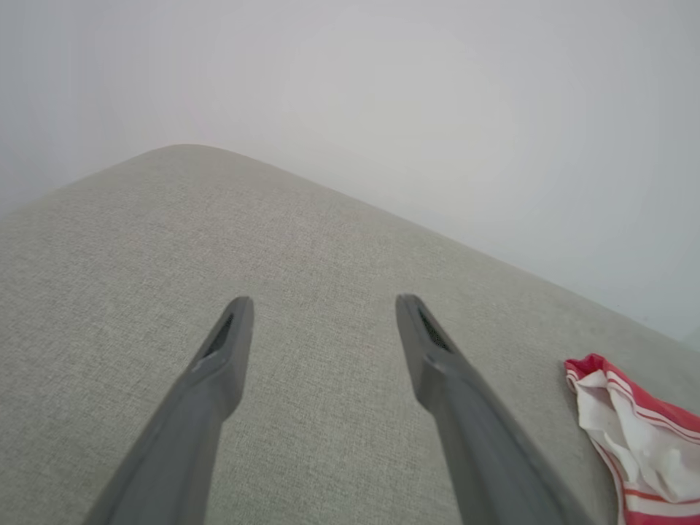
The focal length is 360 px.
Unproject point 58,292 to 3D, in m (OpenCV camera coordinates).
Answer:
(-0.194, 0.020, 0.221)

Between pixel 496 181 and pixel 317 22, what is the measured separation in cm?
39.1

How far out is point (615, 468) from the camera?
0.247 meters

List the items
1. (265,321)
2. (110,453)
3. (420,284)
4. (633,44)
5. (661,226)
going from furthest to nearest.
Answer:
(661,226)
(633,44)
(420,284)
(265,321)
(110,453)

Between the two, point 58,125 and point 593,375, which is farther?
point 58,125

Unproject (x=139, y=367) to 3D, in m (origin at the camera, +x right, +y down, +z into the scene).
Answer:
(-0.125, 0.063, 0.203)

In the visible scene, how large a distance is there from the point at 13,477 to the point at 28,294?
0.114 m

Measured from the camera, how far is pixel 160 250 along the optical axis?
0.908 ft

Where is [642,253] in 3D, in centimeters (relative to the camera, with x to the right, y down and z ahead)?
(55.4, -1.7, 69.5)

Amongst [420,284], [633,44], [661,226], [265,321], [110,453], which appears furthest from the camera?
[661,226]

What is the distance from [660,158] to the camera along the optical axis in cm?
59.3

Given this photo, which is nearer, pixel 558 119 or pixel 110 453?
pixel 110 453

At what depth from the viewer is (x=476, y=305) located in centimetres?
35.0

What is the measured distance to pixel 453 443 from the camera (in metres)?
0.071

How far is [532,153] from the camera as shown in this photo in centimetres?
60.3

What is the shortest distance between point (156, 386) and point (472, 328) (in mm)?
249

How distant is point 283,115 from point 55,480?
1.836ft

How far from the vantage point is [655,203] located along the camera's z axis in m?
0.639

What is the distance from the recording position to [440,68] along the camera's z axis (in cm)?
53.8

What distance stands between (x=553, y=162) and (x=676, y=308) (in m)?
0.439

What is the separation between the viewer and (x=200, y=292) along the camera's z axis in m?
0.257

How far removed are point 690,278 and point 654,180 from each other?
25.3cm

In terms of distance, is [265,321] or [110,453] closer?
[110,453]
